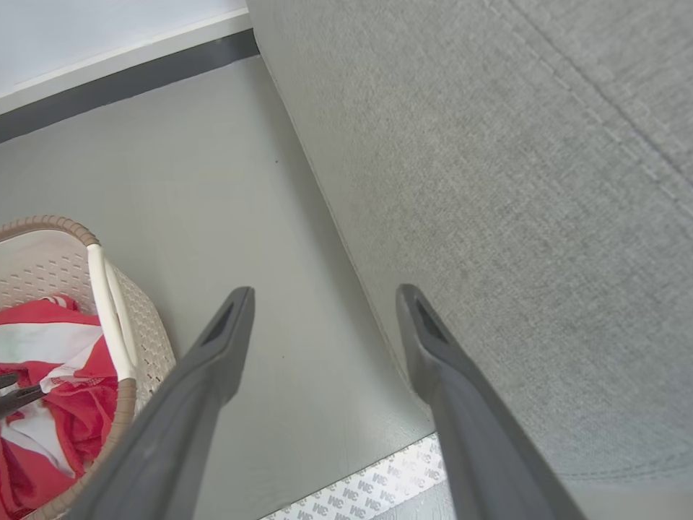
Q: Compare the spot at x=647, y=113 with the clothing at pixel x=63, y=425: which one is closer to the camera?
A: The spot at x=647, y=113.
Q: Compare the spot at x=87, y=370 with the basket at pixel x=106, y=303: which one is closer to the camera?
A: The basket at pixel x=106, y=303.
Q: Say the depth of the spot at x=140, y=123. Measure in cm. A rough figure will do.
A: About 52 cm.
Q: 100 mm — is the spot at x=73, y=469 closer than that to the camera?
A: No.
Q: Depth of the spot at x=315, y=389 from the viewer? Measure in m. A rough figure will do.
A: About 0.36 m.
